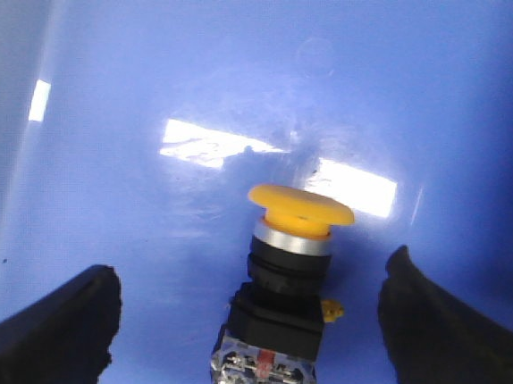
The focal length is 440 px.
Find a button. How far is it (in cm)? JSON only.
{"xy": [276, 312], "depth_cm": 14.7}
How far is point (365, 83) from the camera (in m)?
0.175
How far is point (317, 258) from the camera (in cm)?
15.0
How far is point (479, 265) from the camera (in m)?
0.173
